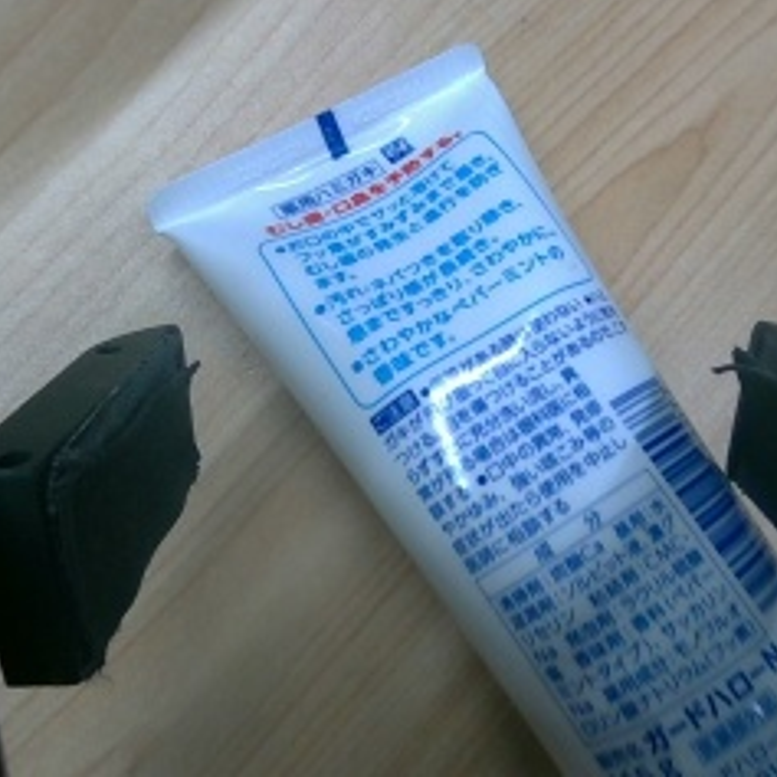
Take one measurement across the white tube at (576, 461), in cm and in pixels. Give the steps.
True size ≈ 4.0 cm
Edge pixels: (419, 560), (672, 402)
Size in the image = sqrt((672 - 419)^2 + (560 - 402)^2) = 298 px
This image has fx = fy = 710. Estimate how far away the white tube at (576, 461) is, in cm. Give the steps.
Distance from the camera = focal length * true size / size in the image = 710 * 4.0 / 298 = 9.5 cm
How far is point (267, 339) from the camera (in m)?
0.104
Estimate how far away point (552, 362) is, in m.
0.095
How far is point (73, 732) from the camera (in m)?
0.107
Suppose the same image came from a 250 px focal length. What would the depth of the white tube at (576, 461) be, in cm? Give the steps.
Distance from the camera = focal length * true size / size in the image = 250 * 4.0 / 298 = 3.4 cm
